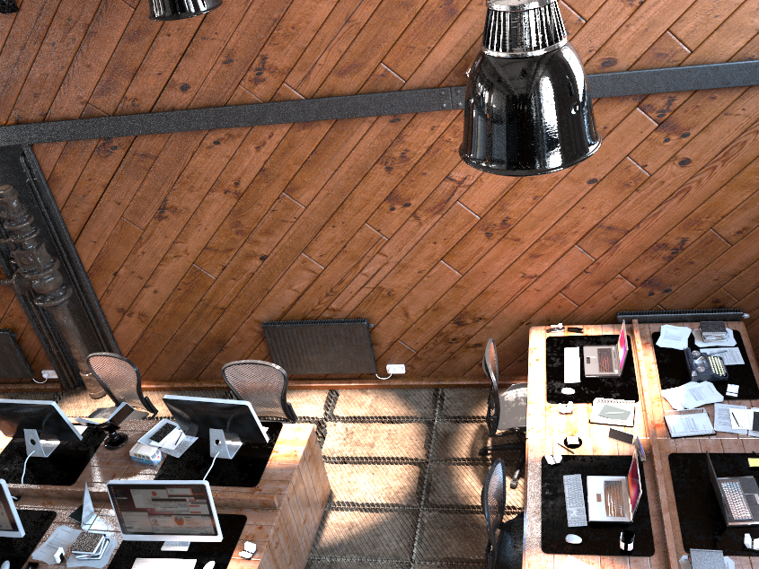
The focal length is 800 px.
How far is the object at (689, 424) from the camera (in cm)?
567.8
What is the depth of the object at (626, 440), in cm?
559.4
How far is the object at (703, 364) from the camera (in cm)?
609.5
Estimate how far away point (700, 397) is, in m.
5.910
